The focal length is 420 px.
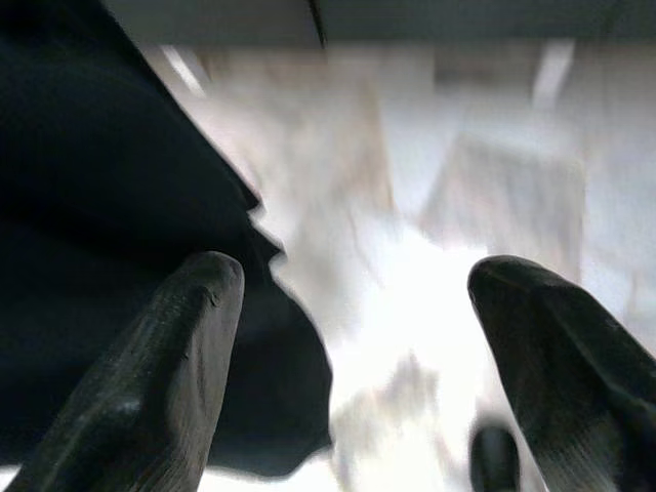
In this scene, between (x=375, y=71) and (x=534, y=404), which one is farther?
(x=375, y=71)

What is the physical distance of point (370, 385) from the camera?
693mm

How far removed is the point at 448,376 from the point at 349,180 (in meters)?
0.41

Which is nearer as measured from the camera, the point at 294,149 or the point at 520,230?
the point at 520,230

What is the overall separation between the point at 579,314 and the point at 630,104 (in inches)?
38.03

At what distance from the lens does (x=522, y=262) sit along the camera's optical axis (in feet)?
0.29

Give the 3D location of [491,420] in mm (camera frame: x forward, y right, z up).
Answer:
(634, 246, -267)

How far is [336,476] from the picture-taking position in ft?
2.17

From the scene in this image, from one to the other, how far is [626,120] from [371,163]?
0.50m

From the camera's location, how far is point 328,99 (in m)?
0.90

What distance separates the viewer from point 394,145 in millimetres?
837

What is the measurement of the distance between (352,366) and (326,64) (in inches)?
25.84

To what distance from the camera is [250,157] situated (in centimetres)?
90.2

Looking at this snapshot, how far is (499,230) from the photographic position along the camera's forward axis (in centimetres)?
74.0

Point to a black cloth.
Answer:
[93,257]

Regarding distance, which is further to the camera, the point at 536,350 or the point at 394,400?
the point at 394,400

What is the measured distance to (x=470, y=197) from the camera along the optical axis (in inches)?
30.47

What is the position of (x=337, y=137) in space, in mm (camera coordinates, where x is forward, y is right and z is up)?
(866, 13, 228)
